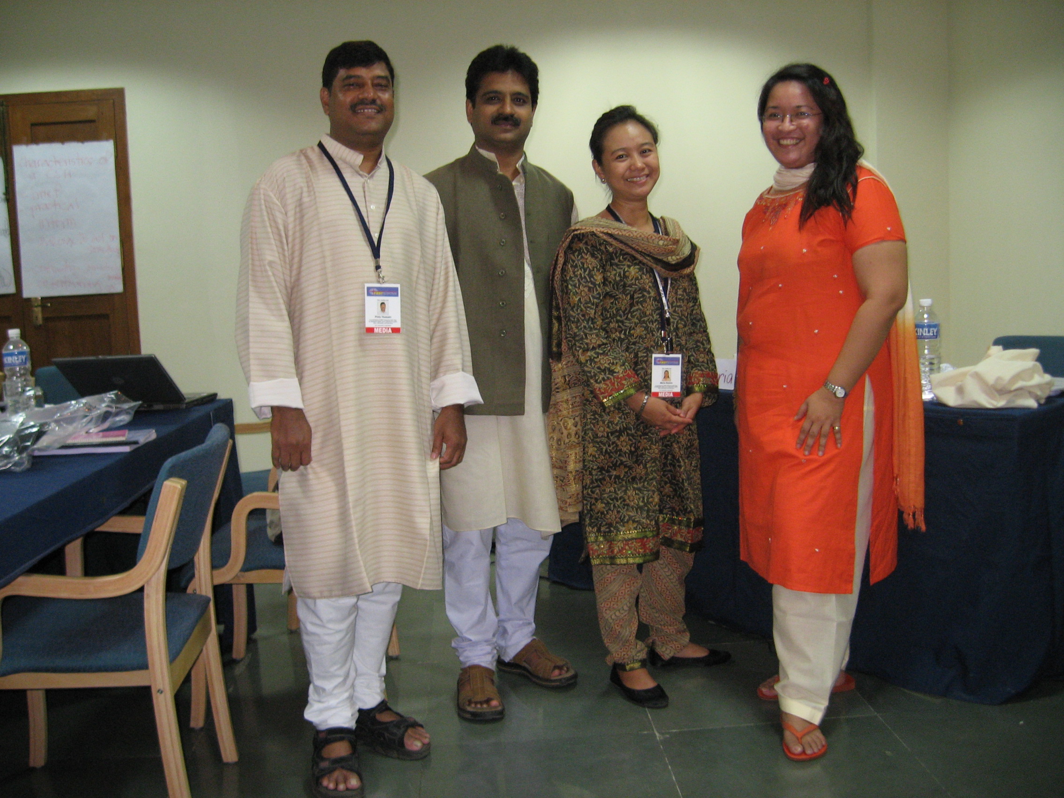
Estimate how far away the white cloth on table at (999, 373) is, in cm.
192.1
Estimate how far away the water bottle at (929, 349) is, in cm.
233.8
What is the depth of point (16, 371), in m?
2.480
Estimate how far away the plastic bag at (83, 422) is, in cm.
203.7
